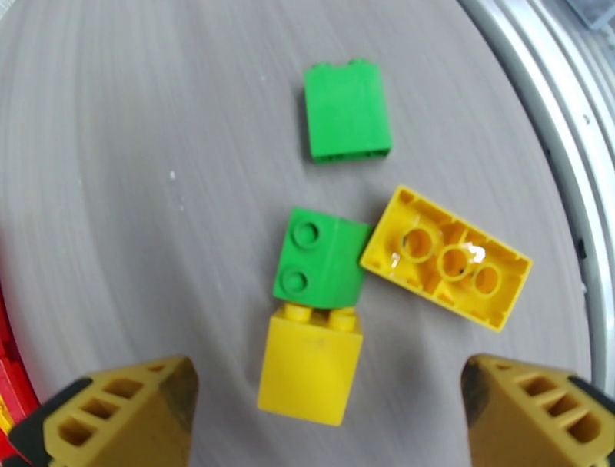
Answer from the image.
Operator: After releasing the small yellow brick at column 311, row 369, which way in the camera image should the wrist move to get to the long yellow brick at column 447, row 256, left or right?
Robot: Right.
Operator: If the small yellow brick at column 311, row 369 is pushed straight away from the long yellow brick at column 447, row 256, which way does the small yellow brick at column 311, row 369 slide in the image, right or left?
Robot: Left.
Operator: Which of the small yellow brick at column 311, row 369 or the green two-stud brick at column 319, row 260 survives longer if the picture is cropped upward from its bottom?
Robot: The green two-stud brick.
